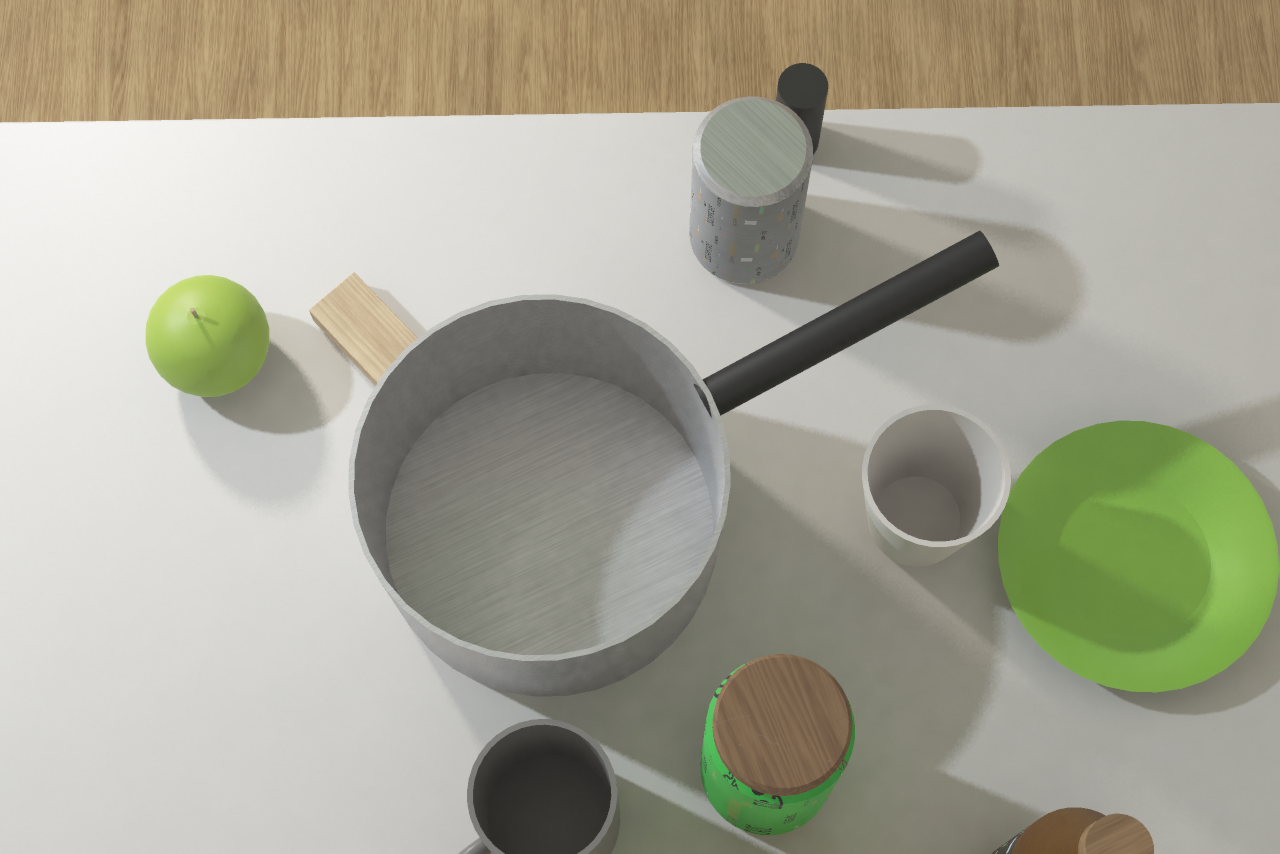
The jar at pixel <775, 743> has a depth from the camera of 100.3 cm.
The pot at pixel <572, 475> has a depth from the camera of 120.2 cm.
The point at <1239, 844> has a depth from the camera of 113.9 cm.
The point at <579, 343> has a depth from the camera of 117.1 cm.
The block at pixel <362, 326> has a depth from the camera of 121.5 cm.
